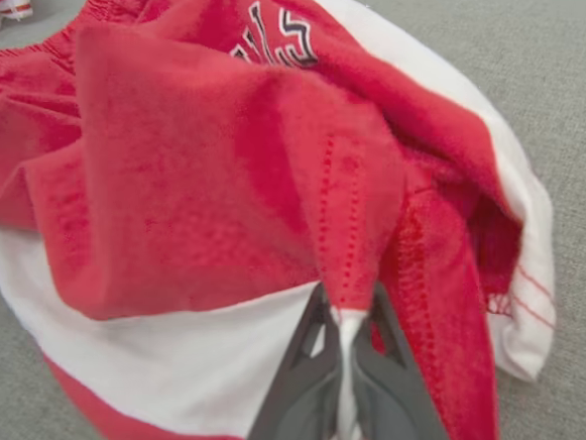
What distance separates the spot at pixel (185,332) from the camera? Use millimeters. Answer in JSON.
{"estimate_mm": 140}
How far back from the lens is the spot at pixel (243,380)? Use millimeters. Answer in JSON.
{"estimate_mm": 126}
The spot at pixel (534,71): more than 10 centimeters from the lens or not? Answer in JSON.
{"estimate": true}
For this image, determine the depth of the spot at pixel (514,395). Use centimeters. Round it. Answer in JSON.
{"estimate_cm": 11}
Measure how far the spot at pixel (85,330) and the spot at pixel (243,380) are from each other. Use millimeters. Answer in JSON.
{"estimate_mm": 61}
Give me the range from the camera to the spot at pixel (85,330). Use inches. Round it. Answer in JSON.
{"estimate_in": 6}
